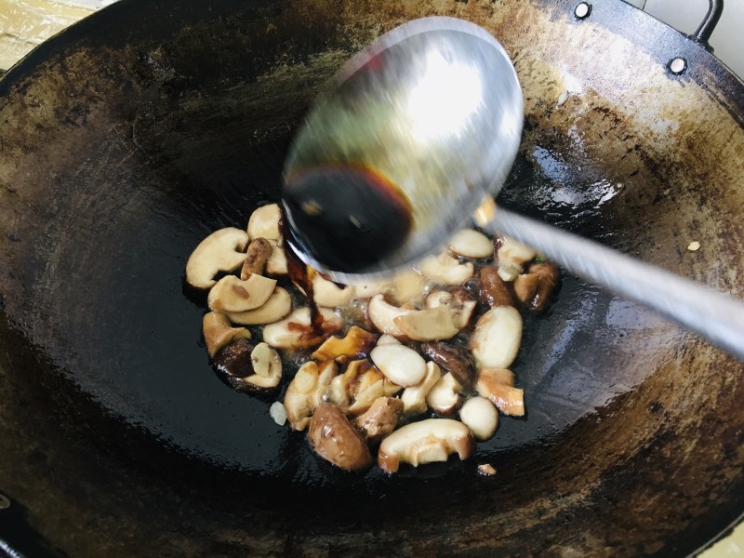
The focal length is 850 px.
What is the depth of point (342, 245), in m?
0.387
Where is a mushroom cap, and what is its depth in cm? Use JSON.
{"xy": [216, 257], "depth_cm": 42.6}
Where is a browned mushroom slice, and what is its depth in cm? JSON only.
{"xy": [300, 330], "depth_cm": 41.2}
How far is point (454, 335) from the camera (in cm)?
41.0
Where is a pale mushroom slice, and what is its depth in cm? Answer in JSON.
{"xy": [425, 444], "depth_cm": 37.0}
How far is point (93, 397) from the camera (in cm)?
36.6
